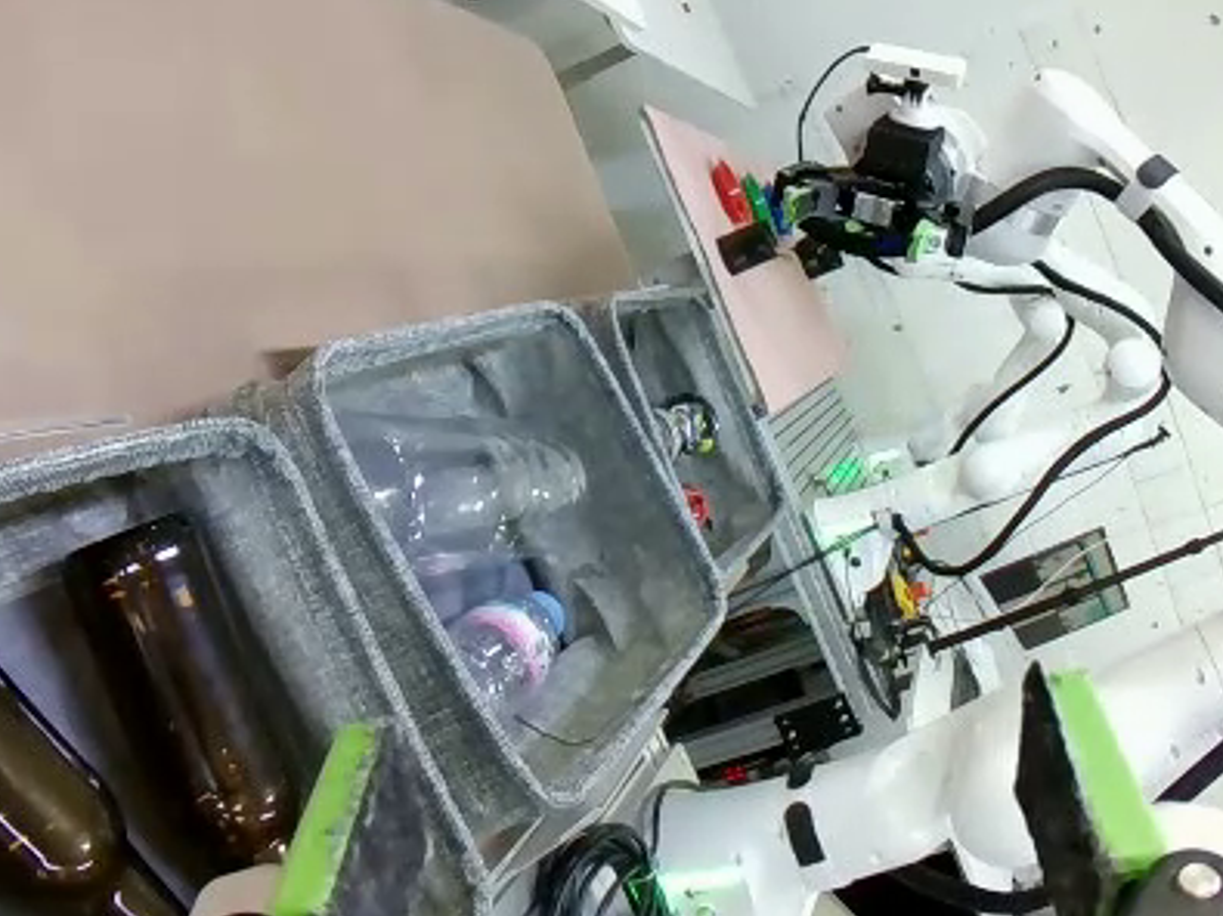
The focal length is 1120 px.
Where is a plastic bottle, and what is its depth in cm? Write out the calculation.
Pixel: (503, 639)
Edges: (492, 600), (540, 680)
Size in the image = √((540 - 492)² + (680 - 600)²) = 93 px
Real size ≈ 4.8 cm
Distance = focal length · real size / size in the image = 1120 · 4.8 / 93 = 57.8 cm
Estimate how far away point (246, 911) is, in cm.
10.1
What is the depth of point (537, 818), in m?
0.439
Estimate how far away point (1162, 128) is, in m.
3.058
